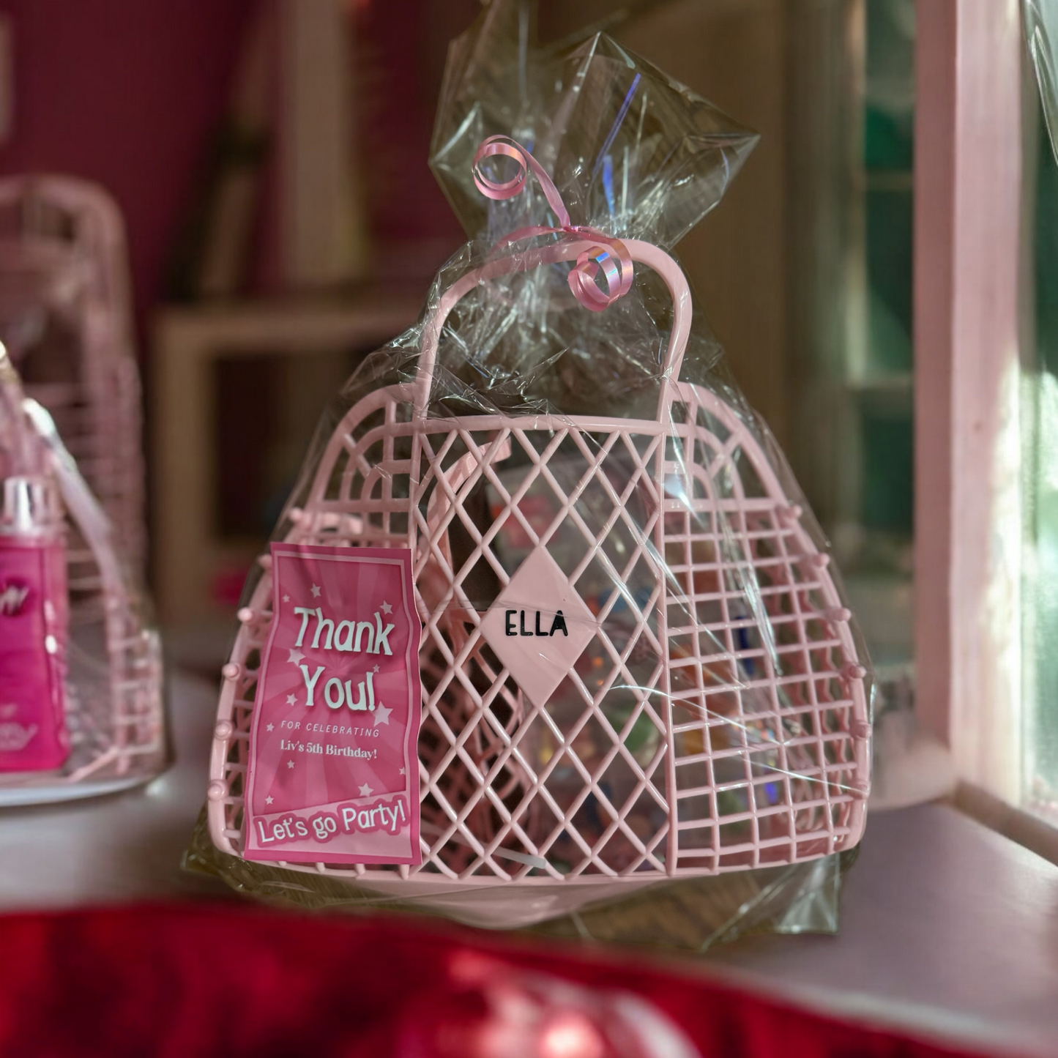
Operator: How long is the thank you tag at [335, 712] at its longest point? Roughly is fine.
Robot: close to 0.11 m
Operator: Can you estimate how wide the thank you tag at [335, 712] actually is? Roughly is fine.
Robot: I'd say 0.06 m.
Operator: would the white diamond name tag at [539, 625] be more than 0.08 m across
Reply YES or NO.
Robot: NO.
Operator: the pink jelly basket bag at [627, 663] how wide
Roughly is fine.
Robot: Somewhere near 0.22 m.
Operator: If I'm looking through this camera, how far away is the pink jelly basket bag at [627, 663]? Roughly is fine.
Robot: That's 0.58 m.
Operator: How much distance separates the camera from the pink curling ribbon at [587, 258]? Roughly is fine.
Robot: The camera is 0.56 m from the pink curling ribbon at [587, 258].
